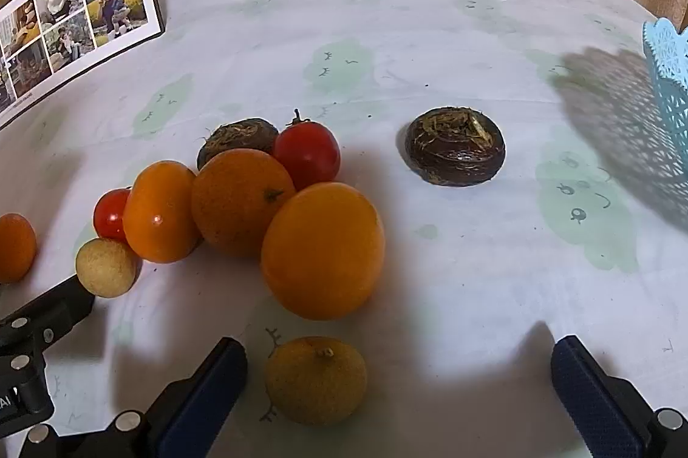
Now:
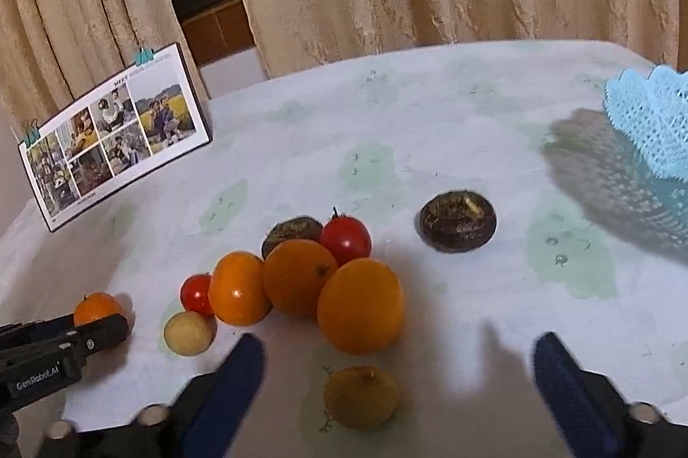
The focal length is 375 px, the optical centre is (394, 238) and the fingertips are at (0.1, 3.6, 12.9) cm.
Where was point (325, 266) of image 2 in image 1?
[277, 189]
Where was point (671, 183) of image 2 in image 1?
out of view
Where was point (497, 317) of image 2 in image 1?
[502, 279]
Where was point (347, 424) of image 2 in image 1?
[296, 419]
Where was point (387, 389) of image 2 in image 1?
[352, 373]
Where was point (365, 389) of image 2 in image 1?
[321, 373]
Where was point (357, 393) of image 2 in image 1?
[311, 378]
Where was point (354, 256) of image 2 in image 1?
[317, 178]
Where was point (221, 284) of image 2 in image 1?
[139, 205]
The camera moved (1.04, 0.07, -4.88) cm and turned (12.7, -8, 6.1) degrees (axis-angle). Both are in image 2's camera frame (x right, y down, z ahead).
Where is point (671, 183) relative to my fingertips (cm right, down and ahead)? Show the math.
Match in image 1: out of view, so can't triangulate
Estimated depth: about 13.1 cm
Right of the camera: about 12.3 cm
Down from the camera: about -2.4 cm
From the fingertips = (right, down, depth) - fingertips = (12.3, -2.4, 13.1) - (0.1, 3.6, 12.9) = (12.2, -6.0, 0.2) cm
Between the fingers? no
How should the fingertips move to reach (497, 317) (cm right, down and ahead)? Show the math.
Match in image 1: (502, 279)
Lens distortion: small
With the camera's turn undone = (502, 279) rotated by (-12.7, 8, -6.1) degrees = (578, 355)
Shift in x = 578 - 497 = 81 px
Pixels from centre = 578 - 394 = 184 px
Depth = (focal length * move right - pixels from centre * move ahead) / shift = (375 * 1.04 - 184 * (-4.88)) / 81 = (390 - (-897.92)) / 81 = 1287.92 / 81 = 15.9 cm
Right of the camera: about 4.6 cm
Down from the camera: about 3.5 cm
From the fingertips = (right, down, depth) - fingertips = (4.6, 3.5, 15.9) - (0.1, 3.6, 12.9) = (4.5, -0.1, 3.0) cm
Between the fingers? no
